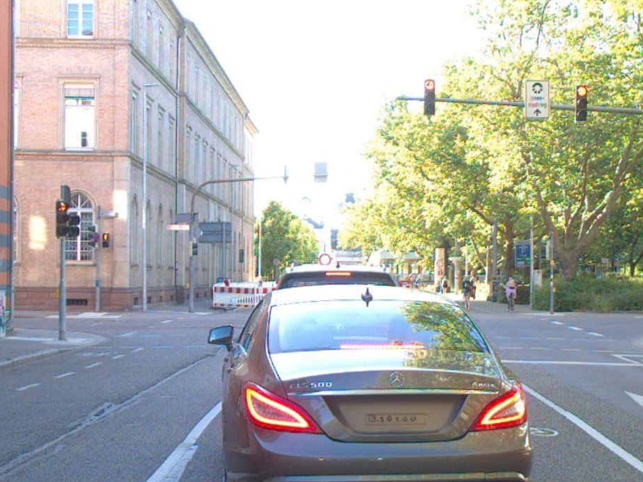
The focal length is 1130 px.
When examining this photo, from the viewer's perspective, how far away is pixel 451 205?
6875 centimetres

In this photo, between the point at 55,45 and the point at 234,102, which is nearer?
the point at 55,45

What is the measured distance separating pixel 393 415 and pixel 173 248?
51.1 meters

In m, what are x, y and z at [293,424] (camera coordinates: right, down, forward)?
(-0.15, 0.94, 6.08)

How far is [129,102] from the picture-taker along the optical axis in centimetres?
4521

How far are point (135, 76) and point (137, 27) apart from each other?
2.21m

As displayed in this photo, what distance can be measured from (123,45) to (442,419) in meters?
40.8

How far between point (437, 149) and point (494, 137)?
1089 cm

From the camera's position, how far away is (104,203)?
1777 inches

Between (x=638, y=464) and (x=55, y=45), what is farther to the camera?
(x=55, y=45)

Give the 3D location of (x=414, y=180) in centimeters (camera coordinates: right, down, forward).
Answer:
(608, -376, 7413)

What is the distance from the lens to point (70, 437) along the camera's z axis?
36.6ft

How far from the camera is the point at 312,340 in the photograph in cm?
661

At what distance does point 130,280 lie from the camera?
45.4m

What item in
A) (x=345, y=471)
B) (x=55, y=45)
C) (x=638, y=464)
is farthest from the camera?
(x=55, y=45)

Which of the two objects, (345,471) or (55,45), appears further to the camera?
(55,45)

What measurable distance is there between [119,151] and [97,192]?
1774mm

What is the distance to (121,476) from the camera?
8.87 m

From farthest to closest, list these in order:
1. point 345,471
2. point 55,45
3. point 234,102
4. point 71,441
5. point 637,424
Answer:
point 234,102 → point 55,45 → point 637,424 → point 71,441 → point 345,471

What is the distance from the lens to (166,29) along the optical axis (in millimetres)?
53978

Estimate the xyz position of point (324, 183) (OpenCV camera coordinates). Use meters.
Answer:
(0.14, -2.34, 48.59)

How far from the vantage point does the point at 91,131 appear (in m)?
45.9

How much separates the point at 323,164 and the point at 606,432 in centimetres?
3787
